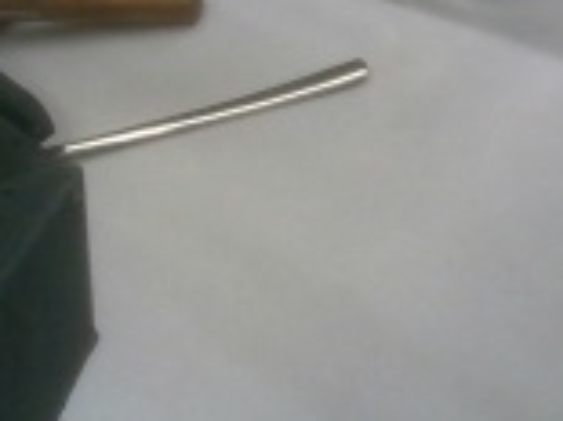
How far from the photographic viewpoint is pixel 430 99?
0.233 m

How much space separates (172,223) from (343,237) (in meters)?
0.048

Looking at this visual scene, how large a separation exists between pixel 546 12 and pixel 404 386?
0.452 ft

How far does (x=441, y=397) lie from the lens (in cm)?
17.3

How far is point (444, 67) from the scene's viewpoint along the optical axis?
0.240 meters

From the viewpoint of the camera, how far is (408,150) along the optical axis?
221 mm

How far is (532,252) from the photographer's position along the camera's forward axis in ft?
0.631

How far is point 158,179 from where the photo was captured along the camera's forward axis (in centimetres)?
22.9

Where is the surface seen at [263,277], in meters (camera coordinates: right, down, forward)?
(-0.005, 0.017, 0.200)

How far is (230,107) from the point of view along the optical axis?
0.243 meters

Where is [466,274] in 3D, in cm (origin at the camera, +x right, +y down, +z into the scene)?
(4.4, 1.5, 19.1)

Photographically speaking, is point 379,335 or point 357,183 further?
point 357,183

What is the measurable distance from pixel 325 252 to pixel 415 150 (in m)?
0.042

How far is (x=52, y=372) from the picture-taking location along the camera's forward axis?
0.284 feet

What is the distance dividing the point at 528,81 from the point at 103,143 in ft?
0.422

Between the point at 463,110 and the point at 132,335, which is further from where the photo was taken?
the point at 463,110

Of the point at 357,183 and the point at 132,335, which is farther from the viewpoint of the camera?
the point at 357,183

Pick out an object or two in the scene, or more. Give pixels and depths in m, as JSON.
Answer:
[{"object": "spoon", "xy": [223, 114], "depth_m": 0.242}]
